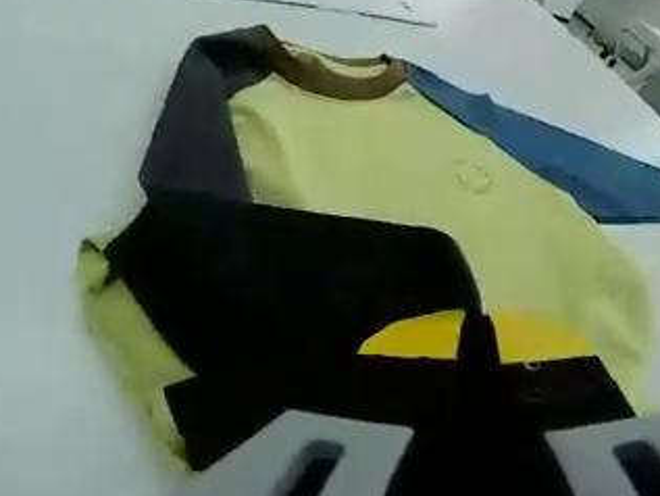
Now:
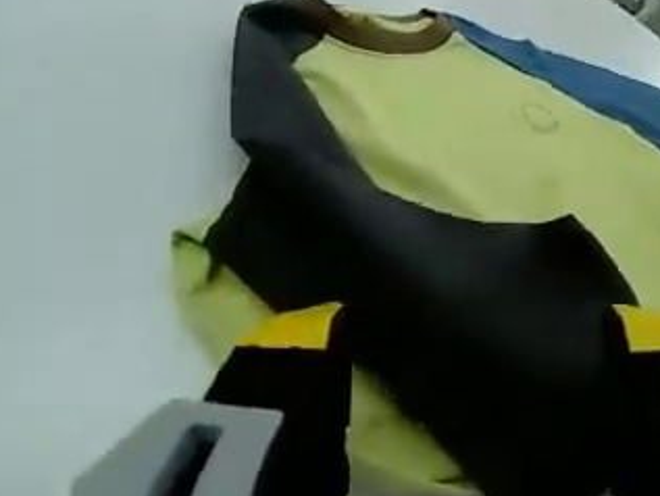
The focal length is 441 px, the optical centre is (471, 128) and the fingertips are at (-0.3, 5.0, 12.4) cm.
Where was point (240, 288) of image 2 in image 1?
[131, 303]
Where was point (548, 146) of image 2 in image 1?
[474, 209]
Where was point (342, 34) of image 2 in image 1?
[288, 73]
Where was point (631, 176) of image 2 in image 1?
[556, 247]
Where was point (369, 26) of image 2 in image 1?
[316, 67]
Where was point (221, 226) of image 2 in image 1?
[119, 244]
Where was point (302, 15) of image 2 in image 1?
[252, 51]
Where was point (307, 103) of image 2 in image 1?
[227, 143]
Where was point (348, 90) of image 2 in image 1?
[276, 133]
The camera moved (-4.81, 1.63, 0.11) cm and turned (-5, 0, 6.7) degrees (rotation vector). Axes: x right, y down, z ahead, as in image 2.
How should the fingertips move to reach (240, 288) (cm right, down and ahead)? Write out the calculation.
Same point in image 1: (131, 303)
Lens distortion: too large to triangulate
Depth by eye ≈ 13.4 cm
Right of the camera ≈ -8.3 cm
Down from the camera ≈ 5.7 cm
From the fingertips = (right, down, depth) - fingertips = (-8.3, 5.7, 13.4) - (-0.3, 5.0, 12.4) = (-8.0, 0.7, 1.0) cm
Between the fingers? no
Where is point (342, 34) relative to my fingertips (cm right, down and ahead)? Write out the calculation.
Same point in image 1: (288, 73)
Lens distortion: too large to triangulate
Depth by eye ≈ 29.2 cm
Right of the camera ≈ -9.0 cm
Down from the camera ≈ -6.5 cm
From the fingertips = (right, down, depth) - fingertips = (-9.0, -6.5, 29.2) - (-0.3, 5.0, 12.4) = (-8.7, -11.5, 16.8) cm
Between the fingers? no
